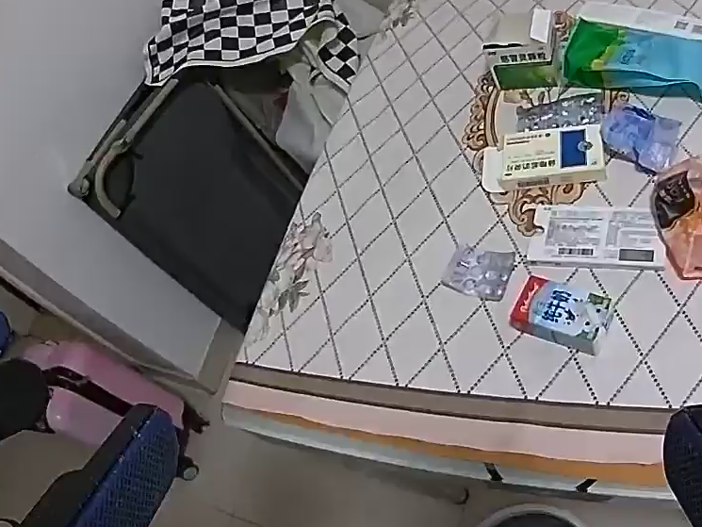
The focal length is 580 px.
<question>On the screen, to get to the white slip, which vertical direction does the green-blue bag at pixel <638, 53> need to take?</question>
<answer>Down</answer>
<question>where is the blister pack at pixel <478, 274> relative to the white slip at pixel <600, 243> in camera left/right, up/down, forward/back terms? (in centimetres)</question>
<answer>Left 12.7 centimetres, down 3.4 centimetres, forward 3.7 centimetres</answer>
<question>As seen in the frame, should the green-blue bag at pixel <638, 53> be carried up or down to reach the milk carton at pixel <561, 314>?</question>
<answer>Down</answer>
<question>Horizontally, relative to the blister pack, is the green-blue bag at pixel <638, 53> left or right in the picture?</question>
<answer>Right</answer>
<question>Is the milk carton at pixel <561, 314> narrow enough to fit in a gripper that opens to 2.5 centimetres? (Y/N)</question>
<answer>N</answer>
